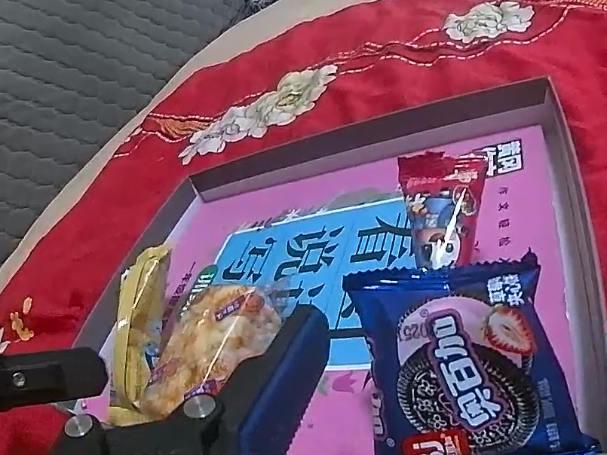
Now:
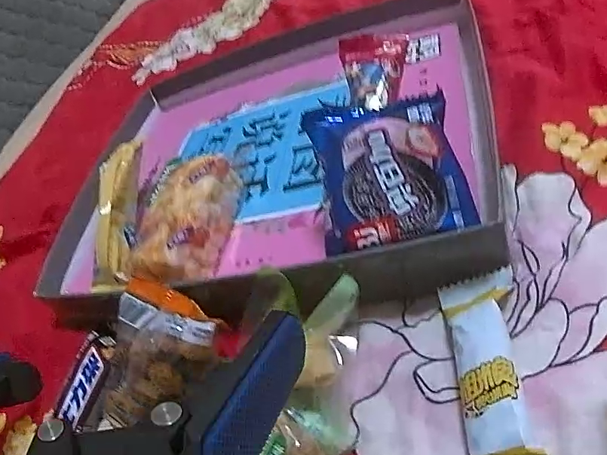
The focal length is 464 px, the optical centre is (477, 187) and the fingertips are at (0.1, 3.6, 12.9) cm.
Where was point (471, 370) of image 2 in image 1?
out of view
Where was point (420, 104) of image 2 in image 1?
[505, 275]
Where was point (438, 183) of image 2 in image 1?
[528, 388]
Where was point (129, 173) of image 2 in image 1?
[152, 287]
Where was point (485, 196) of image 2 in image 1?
[584, 387]
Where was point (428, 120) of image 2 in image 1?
[516, 301]
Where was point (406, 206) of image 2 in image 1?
[484, 415]
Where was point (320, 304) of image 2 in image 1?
out of view
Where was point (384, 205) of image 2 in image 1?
[454, 413]
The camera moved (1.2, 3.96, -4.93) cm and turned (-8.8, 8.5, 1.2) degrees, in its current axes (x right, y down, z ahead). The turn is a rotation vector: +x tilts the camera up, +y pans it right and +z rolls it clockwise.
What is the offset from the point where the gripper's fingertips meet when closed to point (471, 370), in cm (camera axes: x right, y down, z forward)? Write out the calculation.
In image 1: out of view, so can't triangulate
Depth by eye ~ 14.5 cm
Right of the camera ~ -0.2 cm
Down from the camera ~ 6.1 cm
Offset = (right, down, depth) - fingertips = (-0.2, 6.1, 14.5) - (0.1, 3.6, 12.9) = (-0.3, 2.5, 1.6) cm
If I closed now, would that point be between the fingertips? no
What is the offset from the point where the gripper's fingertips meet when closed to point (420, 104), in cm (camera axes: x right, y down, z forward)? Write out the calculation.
In image 1: (505, 275)
Lens distortion: small
Corrected for the turn = (505, 275) rotated by (8.8, -8.5, -1.2) degrees = (437, 203)
Shift in y = 203 - 104 = 99 px
Pixels from centre = 203 - 187 = 16 px
Depth = (focal length * move down - pixels from centre * move ahead) / shift = (464 * 3.96 - 16 * (-4.93)) / 99 = (1837.44 - (-78.88)) / 99 = 1916.32 / 99 = 19.4 cm
Right of the camera = (x - centre x) * depth / focal length = (420 - 477) * 19.4 / 464 = -2.4 cm
Down from the camera = (y - centre y) * depth / focal length = (104 - 187) * 19.4 / 464 = -3.5 cm
Offset = (right, down, depth) - fingertips = (-2.4, -3.5, 19.4) - (0.1, 3.6, 12.9) = (-2.5, -7.1, 6.5) cm
If I closed now, would that point be between the fingertips? no
